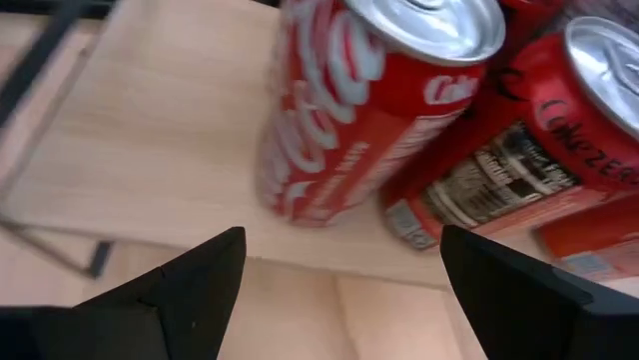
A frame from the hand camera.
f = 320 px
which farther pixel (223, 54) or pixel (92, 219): Pixel (223, 54)
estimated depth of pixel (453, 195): 14.4 cm
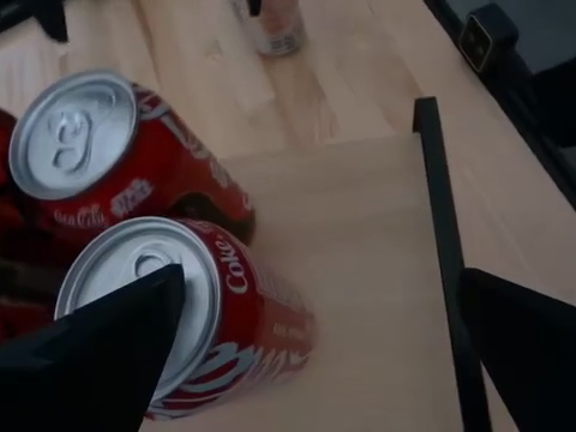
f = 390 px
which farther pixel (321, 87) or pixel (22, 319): Pixel (321, 87)
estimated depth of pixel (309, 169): 24.8 cm
